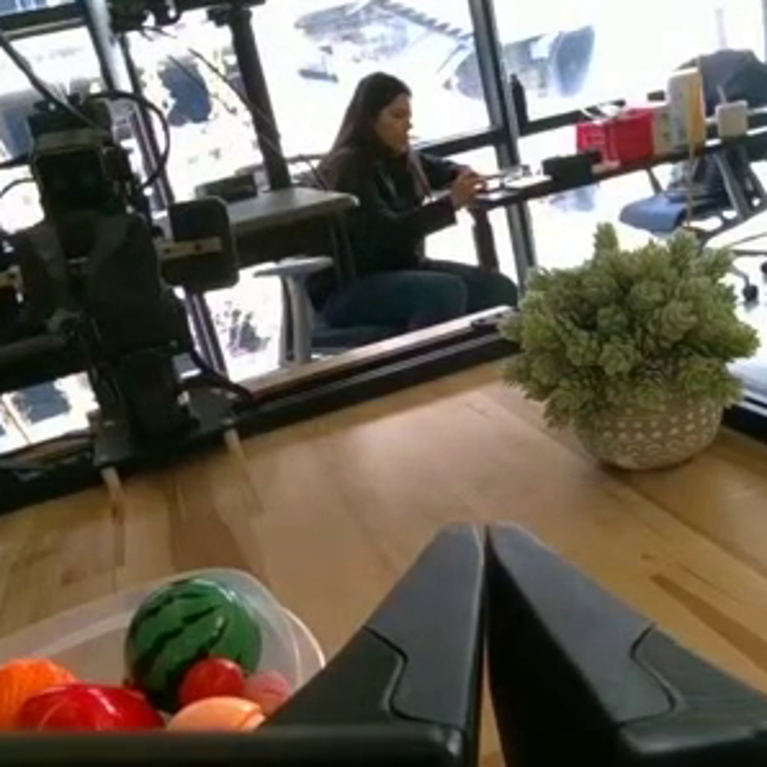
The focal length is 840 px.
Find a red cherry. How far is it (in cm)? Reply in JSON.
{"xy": [214, 678], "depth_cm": 33.6}
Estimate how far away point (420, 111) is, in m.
3.517
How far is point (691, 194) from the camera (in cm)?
345.8
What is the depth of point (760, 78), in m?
3.363
